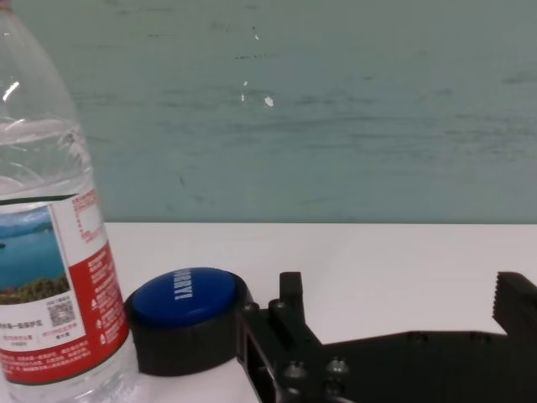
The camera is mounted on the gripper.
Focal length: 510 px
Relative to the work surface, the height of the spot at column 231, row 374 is 0.000 metres.
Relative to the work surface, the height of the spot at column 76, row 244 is 0.101 metres.
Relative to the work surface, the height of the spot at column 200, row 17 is 0.204 metres.
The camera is 0.183 metres above the work surface.
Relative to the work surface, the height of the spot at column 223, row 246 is 0.000 metres.
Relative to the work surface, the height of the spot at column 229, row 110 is 0.118 metres.
